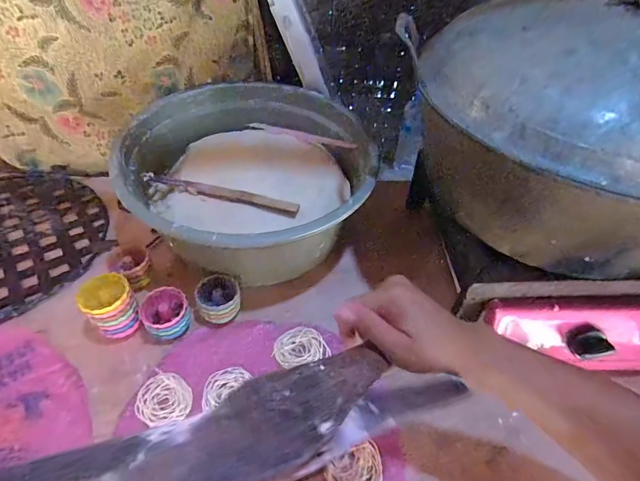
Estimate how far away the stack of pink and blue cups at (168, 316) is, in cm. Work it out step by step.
Edges: (165, 286), (165, 340)
Physical span ≈ 7.9 cm
Span in the image = 340 - 286 = 54 px
Focal length ≈ 370 px
Distance from the camera = focal length × physical span / span in the image = 370 × 7.9 / 54 = 54.1 cm
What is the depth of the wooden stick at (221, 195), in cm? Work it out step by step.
Edges: (143, 176), (299, 210)
Physical span ≈ 25.0 cm
Span in the image = √((299 - 143)² + (210 - 176)²) = 160 px
Distance from the camera = focal length × physical span / span in the image = 370 × 25.0 / 160 = 57.8 cm
